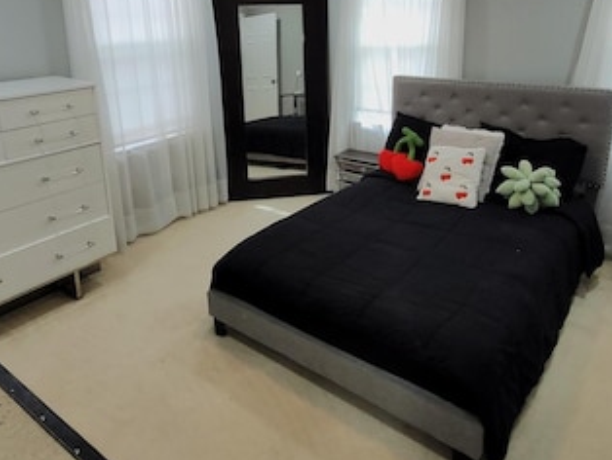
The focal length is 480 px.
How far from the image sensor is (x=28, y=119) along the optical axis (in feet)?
8.01

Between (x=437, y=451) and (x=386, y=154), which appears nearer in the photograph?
(x=437, y=451)

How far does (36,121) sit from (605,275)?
3.50 metres

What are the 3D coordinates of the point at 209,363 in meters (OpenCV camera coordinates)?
(-0.48, 0.63, 2.48)

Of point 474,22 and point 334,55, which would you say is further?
point 334,55

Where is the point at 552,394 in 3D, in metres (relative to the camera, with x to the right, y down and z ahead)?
(1.08, 0.69, 2.28)

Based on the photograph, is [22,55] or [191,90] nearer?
[22,55]

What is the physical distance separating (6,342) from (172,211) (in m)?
1.61

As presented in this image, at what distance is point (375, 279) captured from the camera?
2.19 m

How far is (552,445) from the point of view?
2.05m

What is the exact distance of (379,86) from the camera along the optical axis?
3903mm

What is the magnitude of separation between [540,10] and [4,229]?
352 centimetres

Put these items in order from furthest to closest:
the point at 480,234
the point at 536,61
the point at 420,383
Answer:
1. the point at 536,61
2. the point at 480,234
3. the point at 420,383

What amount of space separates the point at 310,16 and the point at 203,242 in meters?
2.12

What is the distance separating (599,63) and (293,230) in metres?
2.19

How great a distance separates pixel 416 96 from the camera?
358cm

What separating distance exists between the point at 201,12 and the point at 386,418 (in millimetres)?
3147

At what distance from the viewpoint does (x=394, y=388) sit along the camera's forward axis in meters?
1.98

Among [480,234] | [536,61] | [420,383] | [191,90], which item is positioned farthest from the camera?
[191,90]

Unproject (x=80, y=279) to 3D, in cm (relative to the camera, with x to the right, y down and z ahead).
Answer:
(-146, 29, 315)

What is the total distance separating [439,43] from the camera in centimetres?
346

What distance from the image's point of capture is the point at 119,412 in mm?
2225

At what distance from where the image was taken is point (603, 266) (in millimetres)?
3259
